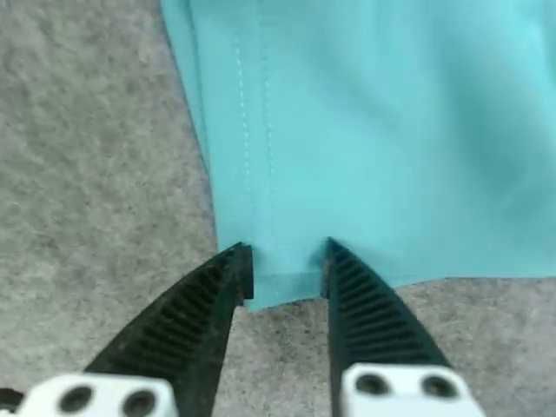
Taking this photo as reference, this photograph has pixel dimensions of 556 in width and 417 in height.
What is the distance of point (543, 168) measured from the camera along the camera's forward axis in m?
0.11

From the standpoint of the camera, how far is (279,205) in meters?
0.12

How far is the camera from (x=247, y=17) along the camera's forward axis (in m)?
0.10

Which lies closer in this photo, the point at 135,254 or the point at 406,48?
the point at 406,48

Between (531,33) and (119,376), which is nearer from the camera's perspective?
(119,376)

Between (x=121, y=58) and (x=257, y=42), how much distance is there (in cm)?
3.5

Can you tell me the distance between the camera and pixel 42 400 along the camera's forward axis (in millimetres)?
70

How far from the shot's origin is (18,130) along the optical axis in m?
0.11

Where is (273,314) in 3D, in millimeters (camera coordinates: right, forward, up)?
(0, 136, -39)

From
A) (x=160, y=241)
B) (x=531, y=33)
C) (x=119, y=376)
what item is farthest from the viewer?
(x=160, y=241)

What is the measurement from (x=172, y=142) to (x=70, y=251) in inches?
1.93

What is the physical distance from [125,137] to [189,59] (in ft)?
0.09

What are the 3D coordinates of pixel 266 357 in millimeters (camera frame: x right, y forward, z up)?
(-3, 144, -56)

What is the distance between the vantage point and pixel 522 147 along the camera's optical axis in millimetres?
109

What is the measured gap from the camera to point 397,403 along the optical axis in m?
0.07

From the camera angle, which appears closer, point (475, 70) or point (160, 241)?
point (475, 70)

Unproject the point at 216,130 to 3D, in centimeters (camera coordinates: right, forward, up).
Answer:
(-1.6, 10.9, 2.0)

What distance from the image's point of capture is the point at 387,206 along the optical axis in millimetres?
118

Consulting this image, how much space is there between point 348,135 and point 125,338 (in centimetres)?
7.6

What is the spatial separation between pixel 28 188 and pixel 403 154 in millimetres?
108

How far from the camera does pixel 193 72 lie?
0.334 feet

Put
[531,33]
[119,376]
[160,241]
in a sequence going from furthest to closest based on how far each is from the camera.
1. [160,241]
2. [531,33]
3. [119,376]

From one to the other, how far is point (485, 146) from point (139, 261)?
0.357ft
